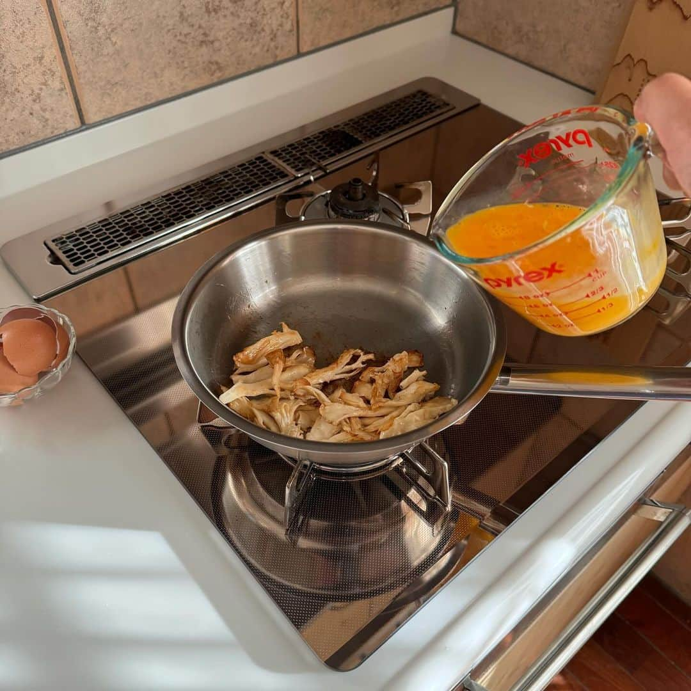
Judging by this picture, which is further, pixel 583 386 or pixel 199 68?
pixel 199 68

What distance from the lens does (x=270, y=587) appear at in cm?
53

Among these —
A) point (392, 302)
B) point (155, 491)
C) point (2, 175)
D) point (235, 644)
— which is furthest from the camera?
point (2, 175)

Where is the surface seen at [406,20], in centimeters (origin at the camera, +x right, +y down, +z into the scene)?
(11, -57, 117)

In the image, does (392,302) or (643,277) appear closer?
(643,277)

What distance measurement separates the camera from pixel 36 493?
0.59 metres

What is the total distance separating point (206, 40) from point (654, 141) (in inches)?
27.0

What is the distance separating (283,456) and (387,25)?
85 cm

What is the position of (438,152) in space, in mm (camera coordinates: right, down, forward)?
(137, -283, 988)

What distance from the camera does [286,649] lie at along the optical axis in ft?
1.64

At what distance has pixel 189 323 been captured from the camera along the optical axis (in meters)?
0.60

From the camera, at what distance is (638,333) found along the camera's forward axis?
75cm

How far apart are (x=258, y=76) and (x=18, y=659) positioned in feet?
2.81

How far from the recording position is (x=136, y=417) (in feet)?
2.12

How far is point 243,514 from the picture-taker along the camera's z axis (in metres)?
0.58

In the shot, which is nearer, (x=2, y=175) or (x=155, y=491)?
(x=155, y=491)

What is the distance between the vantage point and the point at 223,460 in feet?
2.02

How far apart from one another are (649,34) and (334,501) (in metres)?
0.78

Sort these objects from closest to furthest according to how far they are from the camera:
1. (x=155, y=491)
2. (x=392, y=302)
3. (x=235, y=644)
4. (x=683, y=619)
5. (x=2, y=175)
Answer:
(x=235, y=644) → (x=155, y=491) → (x=392, y=302) → (x=2, y=175) → (x=683, y=619)

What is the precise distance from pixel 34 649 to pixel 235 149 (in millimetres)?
705

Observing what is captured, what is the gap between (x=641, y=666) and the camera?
1240 millimetres

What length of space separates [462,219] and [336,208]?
0.26 m

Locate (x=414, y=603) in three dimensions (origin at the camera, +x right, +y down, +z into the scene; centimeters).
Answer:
(5, 20, 52)
